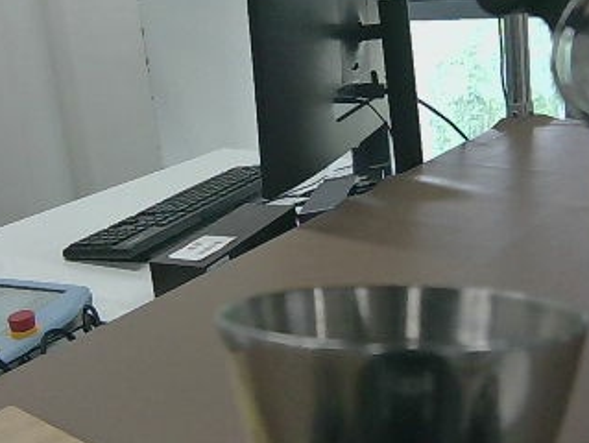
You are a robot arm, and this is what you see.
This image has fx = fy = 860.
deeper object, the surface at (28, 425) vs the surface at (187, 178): surface at (187, 178)
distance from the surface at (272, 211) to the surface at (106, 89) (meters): 1.45
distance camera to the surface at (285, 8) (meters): 0.98
